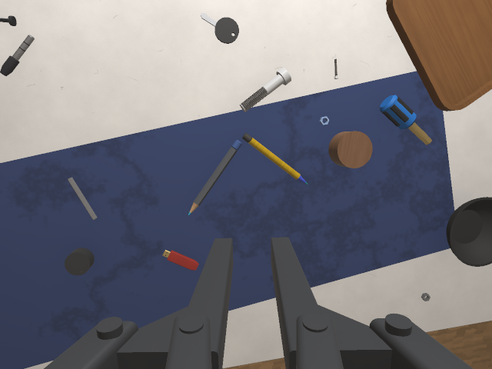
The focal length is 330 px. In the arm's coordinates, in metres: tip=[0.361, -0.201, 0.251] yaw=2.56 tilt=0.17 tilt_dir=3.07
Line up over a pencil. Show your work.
Pencil: pixel (215, 175)
Where the gripper would land: (213, 167)
Error right in the picture ≈ 0.002 m
Error up in the picture ≈ -0.010 m
Picture right, in the arm's axes = (cos(yaw), sin(yaw)) = (cos(2.56), sin(2.56)) = (-0.836, 0.549)
Picture up, in the arm's axes = (-sin(yaw), cos(yaw)) = (-0.549, -0.836)
Move = error right · picture right + error up · picture up = 0.002 · (-0.836, 0.549) + (-0.010) · (-0.549, -0.836) = (0.004, 0.009) m
New position = tip + move = (0.361, -0.201) + (0.004, 0.009) = (0.365, -0.192) m
Length of the move = √(0.004² + 0.009²) = 0.010 m
Lined up before moving (within 0.02 m)? 0.010 < 0.02, so yes
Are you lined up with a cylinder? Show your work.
Cylinder: pixel (350, 149)
Where the gripper would land: (213, 167)
Error right in the picture ≈ 0.160 m
Error up in the picture ≈ 0.019 m
Picture right, in the arm's axes = (cos(yaw), sin(yaw)) = (cos(2.56), sin(2.56)) = (-0.836, 0.549)
Picture up, in the arm's axes = (-sin(yaw), cos(yaw)) = (-0.549, -0.836)
Move = error right · picture right + error up · picture up = 0.160 · (-0.836, 0.549) + 0.019 · (-0.549, -0.836) = (-0.144, 0.072) m
New position = tip + move = (0.361, -0.201) + (-0.144, 0.072) = (0.217, -0.129) m
Length of the move = √((-0.144)² + 0.072²) = 0.161 m
Lined up (within 0.02 m)? 0.161 ≥ 0.02, so no
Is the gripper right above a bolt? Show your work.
Bolt: pixel (267, 89)
Where the gripper would land: (213, 167)
Error right in the picture ≈ 0.062 m
Error up in the picture ≈ 0.089 m
Picture right, in the arm's axes = (cos(yaw), sin(yaw)) = (cos(2.56), sin(2.56)) = (-0.836, 0.549)
Picture up, in the arm's axes = (-sin(yaw), cos(yaw)) = (-0.549, -0.836)
Move = error right · picture right + error up · picture up = 0.062 · (-0.836, 0.549) + 0.089 · (-0.549, -0.836) = (-0.101, -0.040) m
New position = tip + move = (0.361, -0.201) + (-0.101, -0.040) = (0.260, -0.241) m
Length of the move = √((-0.101)² + (-0.040)²) = 0.109 m
Lined up (within 0.02 m)? 0.109 ≥ 0.02, so no
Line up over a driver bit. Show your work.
Driver bit: pixel (82, 198)
Where the gripper would land: (213, 167)
Error right in the picture ≈ -0.151 m
Error up in the picture ≈ -0.031 m
Picture right, in the arm's axes = (cos(yaw), sin(yaw)) = (cos(2.56), sin(2.56)) = (-0.836, 0.549)
Picture up, in the arm's axes = (-sin(yaw), cos(yaw)) = (-0.549, -0.836)
Move = error right · picture right + error up · picture up = -0.151 · (-0.836, 0.549) + (-0.031) · (-0.549, -0.836) = (0.143, -0.057) m
New position = tip + move = (0.361, -0.201) + (0.143, -0.057) = (0.504, -0.258) m
Length of the move = √(0.143² + (-0.057)²) = 0.154 m
Lined up before moving (within 0.02 m)? 0.154 ≥ 0.02, so no
